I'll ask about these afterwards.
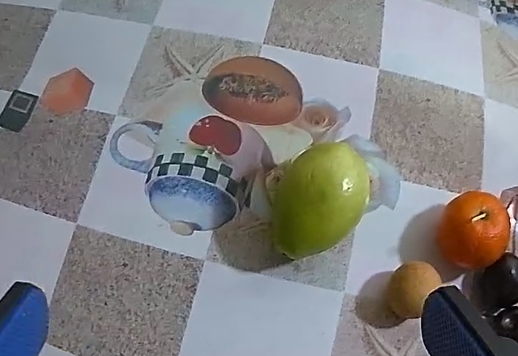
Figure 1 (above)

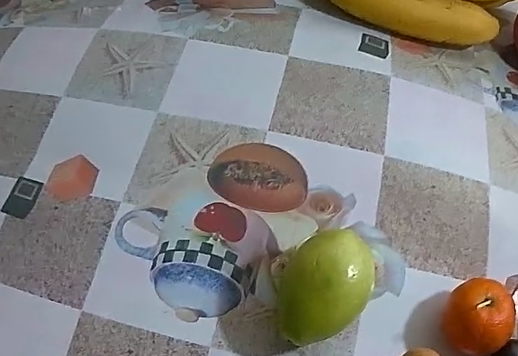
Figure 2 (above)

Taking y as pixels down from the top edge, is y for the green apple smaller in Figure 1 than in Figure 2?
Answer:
yes
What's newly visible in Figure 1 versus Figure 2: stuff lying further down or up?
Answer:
down
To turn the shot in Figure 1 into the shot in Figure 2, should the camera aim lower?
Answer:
no
